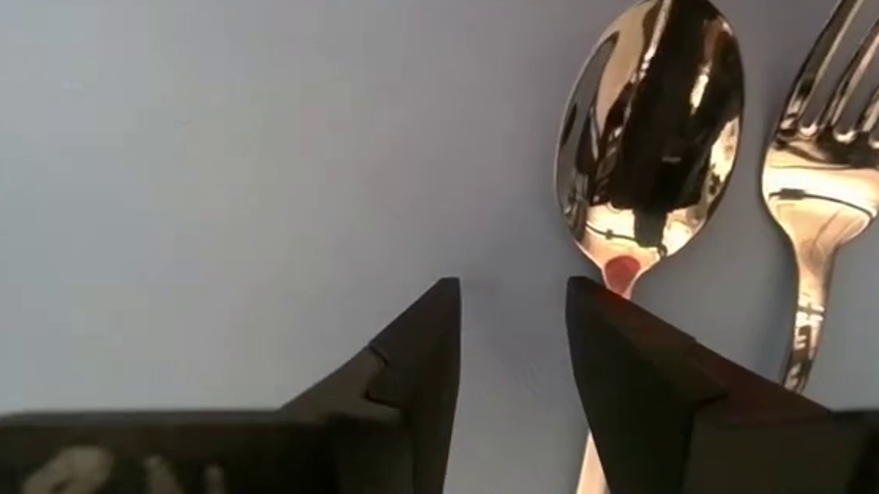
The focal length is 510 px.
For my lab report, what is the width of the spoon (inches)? About 1.4 inches
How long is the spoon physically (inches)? About 2.1 inches
